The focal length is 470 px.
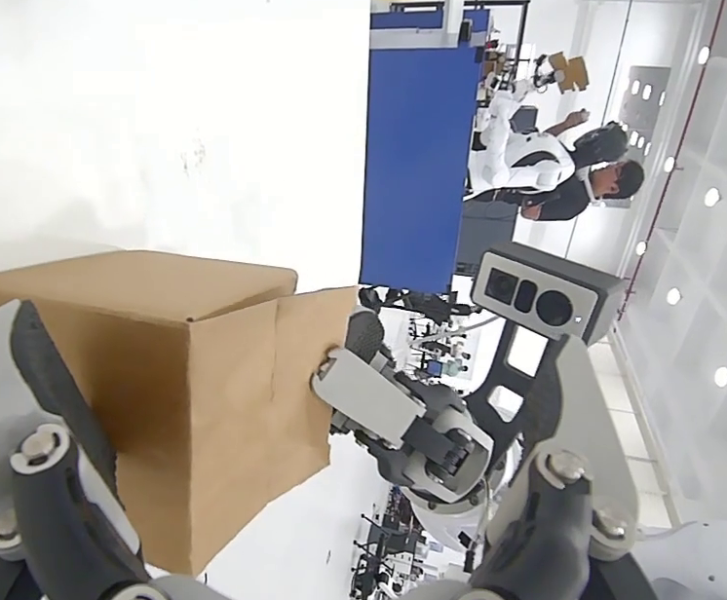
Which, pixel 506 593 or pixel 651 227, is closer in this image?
pixel 506 593

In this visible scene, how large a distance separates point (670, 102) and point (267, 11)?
817.1cm

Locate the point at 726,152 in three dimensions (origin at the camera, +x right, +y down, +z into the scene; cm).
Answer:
(450.4, -183.6, 615.6)

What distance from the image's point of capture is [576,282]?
230 millimetres

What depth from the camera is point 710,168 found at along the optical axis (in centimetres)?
630.2

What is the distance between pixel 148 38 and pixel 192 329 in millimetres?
157

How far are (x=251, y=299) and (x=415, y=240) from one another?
3.796 ft

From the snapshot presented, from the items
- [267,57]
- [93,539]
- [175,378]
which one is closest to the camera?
[93,539]

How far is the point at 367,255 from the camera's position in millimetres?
1339

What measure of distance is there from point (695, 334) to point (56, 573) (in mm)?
7511

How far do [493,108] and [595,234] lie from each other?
588.0 cm

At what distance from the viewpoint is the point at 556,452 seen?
88mm

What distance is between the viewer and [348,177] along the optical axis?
1.830 feet

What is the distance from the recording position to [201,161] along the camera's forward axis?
0.25 meters

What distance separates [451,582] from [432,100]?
1.15 metres

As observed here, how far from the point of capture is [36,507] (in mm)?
62

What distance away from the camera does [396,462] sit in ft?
0.74

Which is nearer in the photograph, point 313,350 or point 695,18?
point 313,350

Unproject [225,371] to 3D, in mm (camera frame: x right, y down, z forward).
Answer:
(-38, 20, 127)

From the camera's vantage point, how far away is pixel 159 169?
215mm

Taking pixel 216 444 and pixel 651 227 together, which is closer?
pixel 216 444

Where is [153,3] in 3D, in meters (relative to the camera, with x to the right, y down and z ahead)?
(-0.091, -0.131, 0.195)

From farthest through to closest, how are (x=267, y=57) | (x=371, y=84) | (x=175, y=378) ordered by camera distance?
(x=371, y=84) > (x=267, y=57) > (x=175, y=378)
